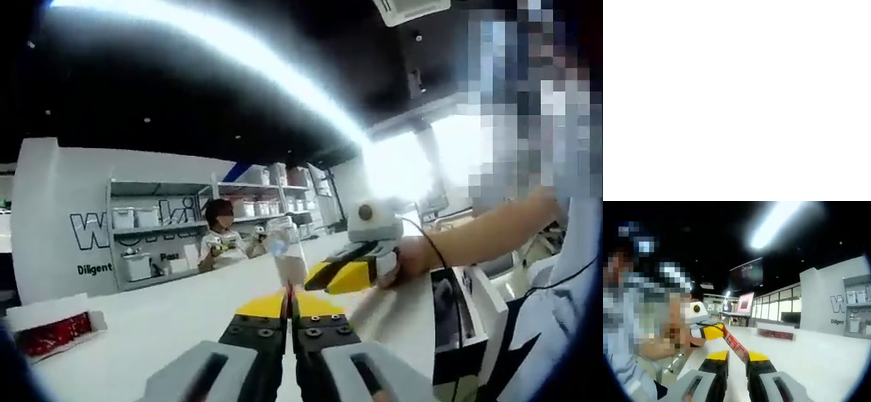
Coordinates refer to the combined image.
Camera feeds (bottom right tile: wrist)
depth to point (737,287): 1.1 m
point (782,249) camera distance: 1.8 m
which nearer point (724,298) or point (798,301): point (798,301)
point (724,295) depth (from camera): 5.2 m
distance from camera to point (808,279): 2.0 m
point (704,352)–point (808,279) distance: 3.1 m
spatial distance point (798,301) to point (724,295): 3.9 m
